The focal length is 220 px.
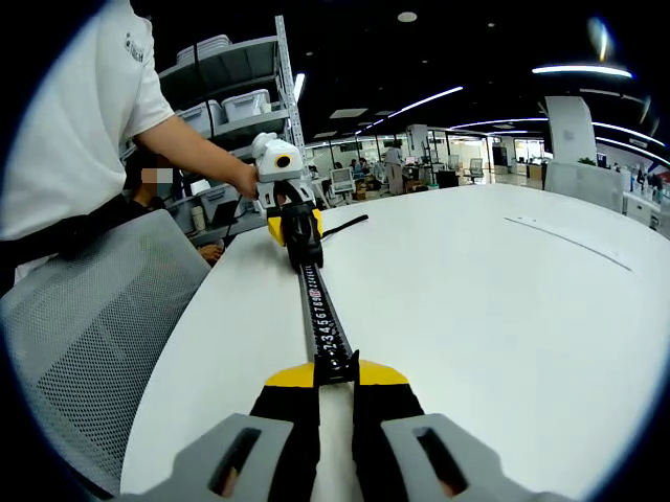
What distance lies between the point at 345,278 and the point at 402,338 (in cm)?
11.5

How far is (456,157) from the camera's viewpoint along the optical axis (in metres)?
4.71

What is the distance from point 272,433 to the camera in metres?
0.05

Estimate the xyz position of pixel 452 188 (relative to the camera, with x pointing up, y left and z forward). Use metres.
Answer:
(0.275, -0.455, 0.769)

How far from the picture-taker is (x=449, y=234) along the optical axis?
32.2cm

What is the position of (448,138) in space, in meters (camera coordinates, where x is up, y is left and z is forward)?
(3.289, -3.027, 4.910)

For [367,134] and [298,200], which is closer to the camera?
[298,200]

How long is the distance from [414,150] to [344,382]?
6021 mm

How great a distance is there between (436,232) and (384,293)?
0.19 meters

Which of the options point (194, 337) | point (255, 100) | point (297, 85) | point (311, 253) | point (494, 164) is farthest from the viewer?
point (494, 164)

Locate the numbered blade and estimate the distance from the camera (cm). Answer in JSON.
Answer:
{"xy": [322, 319], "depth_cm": 16.4}

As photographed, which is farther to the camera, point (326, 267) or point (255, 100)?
point (255, 100)

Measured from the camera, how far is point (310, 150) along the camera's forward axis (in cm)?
526.1

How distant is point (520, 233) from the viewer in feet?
0.90

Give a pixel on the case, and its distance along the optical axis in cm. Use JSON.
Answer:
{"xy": [305, 235], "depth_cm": 28.1}

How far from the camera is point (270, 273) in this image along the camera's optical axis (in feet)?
1.01

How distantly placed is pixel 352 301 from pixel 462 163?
6069 mm

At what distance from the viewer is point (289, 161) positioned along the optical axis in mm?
343

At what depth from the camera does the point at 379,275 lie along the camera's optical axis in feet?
0.81
